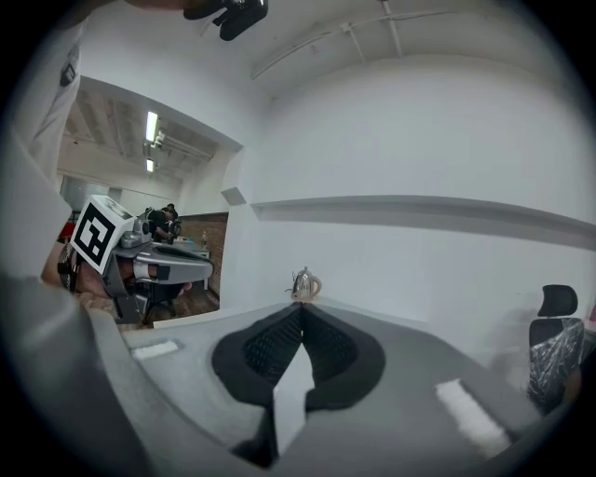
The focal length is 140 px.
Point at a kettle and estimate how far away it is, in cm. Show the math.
Pixel: (304, 282)
Edges: (293, 278), (314, 298)
Apparent size = √((314 − 293)² + (298 − 278)²) = 29 px
Real size ≈ 18.8 cm
Distance from the camera = focal length × real size ÷ apparent size = 140 × 18.8 ÷ 29 = 90.8 cm
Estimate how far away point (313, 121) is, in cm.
95.4
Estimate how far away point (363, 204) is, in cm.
82.2
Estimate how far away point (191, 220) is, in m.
2.953
